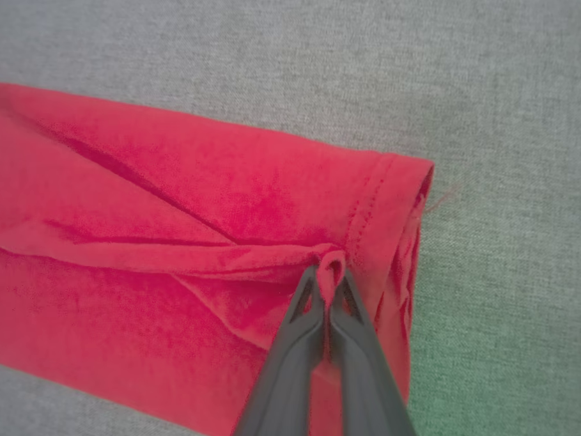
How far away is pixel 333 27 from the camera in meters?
0.137

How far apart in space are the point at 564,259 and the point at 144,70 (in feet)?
0.635

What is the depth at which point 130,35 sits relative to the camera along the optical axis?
0.523 feet

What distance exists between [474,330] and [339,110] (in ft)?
0.325

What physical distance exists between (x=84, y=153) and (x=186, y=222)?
0.192ft

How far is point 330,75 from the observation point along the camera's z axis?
0.434 ft

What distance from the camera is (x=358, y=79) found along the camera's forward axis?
0.424 ft

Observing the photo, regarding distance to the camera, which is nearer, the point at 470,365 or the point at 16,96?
the point at 470,365

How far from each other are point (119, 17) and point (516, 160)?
7.80 inches

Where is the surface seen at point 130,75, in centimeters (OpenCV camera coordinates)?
(-7.5, -6.7, 15.3)

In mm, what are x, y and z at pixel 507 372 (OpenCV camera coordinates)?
(76, 54, 100)

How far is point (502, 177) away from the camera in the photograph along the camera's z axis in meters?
0.111

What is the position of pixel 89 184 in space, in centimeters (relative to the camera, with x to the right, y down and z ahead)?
(-7.8, -1.3, 12.9)

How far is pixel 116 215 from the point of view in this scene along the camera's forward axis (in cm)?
12.5

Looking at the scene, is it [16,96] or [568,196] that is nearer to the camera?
[568,196]

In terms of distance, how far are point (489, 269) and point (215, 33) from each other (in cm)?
15.6

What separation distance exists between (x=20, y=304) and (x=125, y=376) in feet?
0.186

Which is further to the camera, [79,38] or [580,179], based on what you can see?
[79,38]

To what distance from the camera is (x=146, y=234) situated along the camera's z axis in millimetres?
123

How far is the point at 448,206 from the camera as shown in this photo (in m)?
0.113

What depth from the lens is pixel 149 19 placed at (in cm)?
15.9
